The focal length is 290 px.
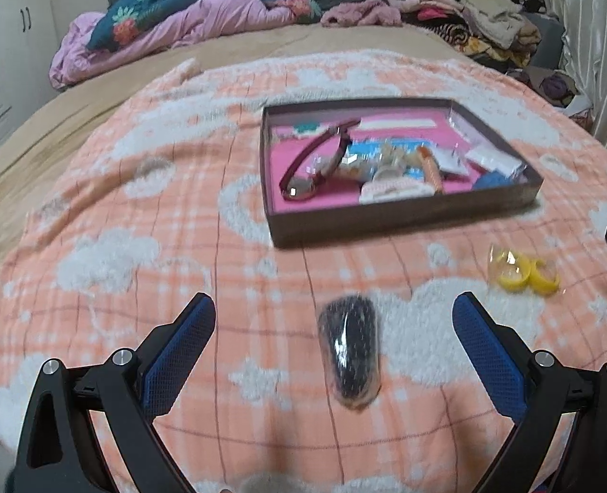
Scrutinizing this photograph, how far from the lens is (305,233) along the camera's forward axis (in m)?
0.246

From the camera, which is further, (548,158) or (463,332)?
(548,158)

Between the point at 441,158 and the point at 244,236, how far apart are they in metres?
0.240

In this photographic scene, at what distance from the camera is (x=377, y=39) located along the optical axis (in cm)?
87.4

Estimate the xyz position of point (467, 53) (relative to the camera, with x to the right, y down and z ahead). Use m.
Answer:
(0.916, -1.082, 1.202)

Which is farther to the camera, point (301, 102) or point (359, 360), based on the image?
point (301, 102)

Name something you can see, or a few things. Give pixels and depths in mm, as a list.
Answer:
- bagged dark beads [350,354]: 172 mm

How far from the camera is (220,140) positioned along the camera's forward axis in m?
0.358

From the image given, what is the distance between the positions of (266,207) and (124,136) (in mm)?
398

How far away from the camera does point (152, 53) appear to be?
3.515 feet

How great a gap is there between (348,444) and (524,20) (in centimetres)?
216.7

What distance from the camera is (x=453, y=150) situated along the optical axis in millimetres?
339

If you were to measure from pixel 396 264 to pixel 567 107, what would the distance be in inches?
61.55

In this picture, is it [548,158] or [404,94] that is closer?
[548,158]

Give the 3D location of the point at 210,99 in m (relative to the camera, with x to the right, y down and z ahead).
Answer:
(-0.185, -0.277, 0.493)

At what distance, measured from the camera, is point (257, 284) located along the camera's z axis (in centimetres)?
22.9

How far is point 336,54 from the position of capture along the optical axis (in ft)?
2.198

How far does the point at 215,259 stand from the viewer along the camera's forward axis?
0.809ft
